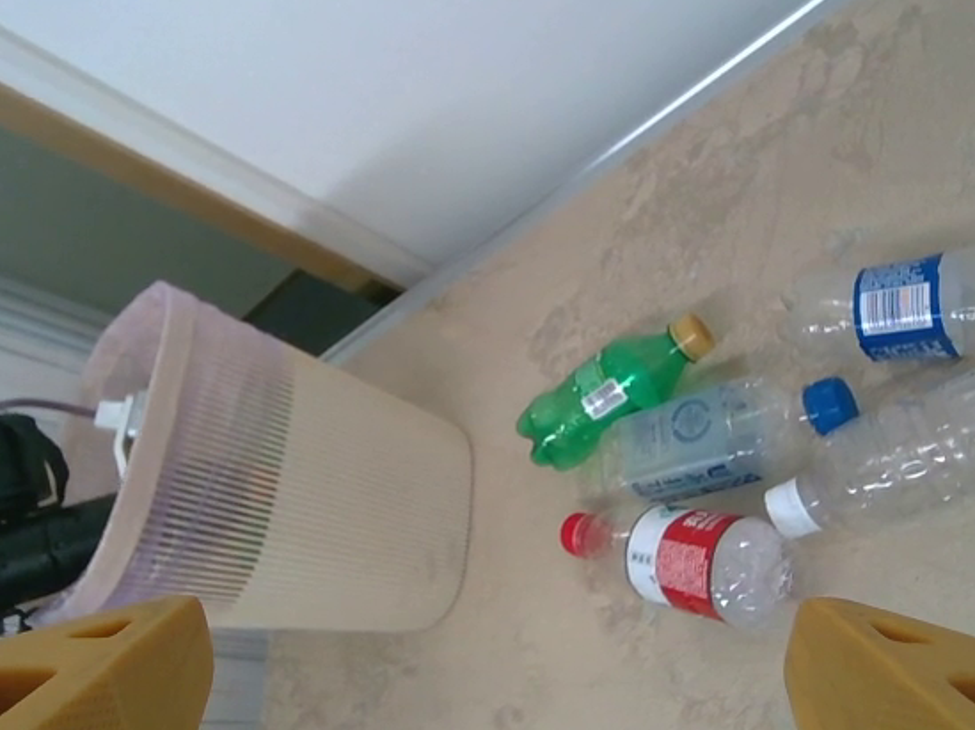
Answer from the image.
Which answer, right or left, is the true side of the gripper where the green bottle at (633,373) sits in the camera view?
Right
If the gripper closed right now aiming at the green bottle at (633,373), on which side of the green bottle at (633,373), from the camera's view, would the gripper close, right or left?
Left
